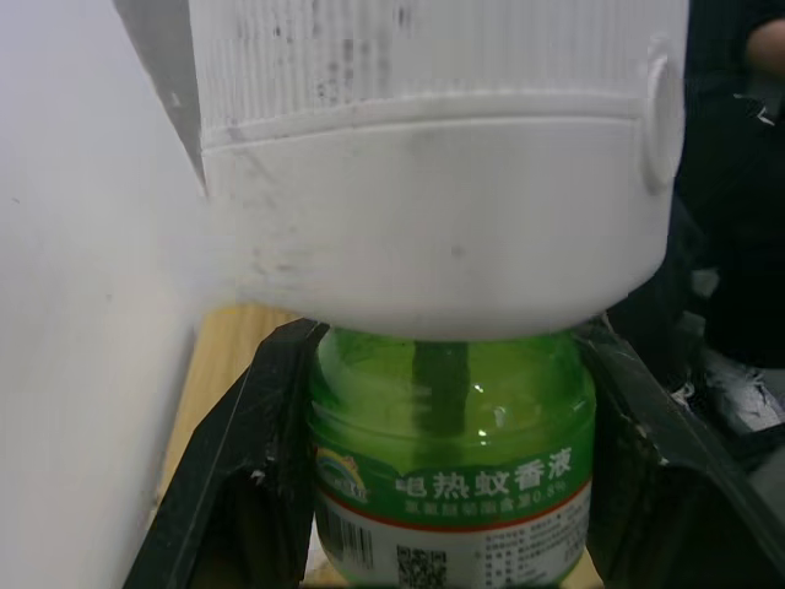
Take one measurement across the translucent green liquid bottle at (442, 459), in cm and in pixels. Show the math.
Real span ≈ 3.6 cm
Opposite edges: (316, 457), (590, 463)
Span in pixels = √((590 − 316)² + (463 − 457)²) = 274 px
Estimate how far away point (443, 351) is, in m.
0.060
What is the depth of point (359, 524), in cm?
6.1
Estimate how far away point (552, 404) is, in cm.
6.1
